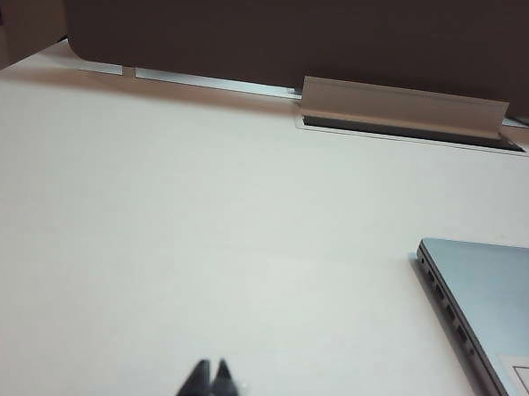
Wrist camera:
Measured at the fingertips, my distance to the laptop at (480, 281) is 30.9 centimeters.
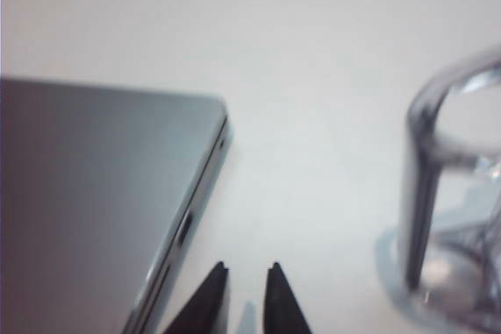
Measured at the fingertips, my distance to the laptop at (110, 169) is 9.6 centimeters.
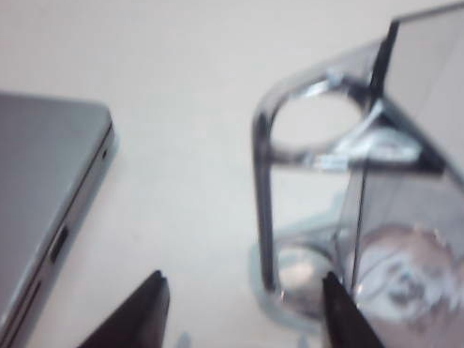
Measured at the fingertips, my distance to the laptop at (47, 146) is 13.0 centimeters.
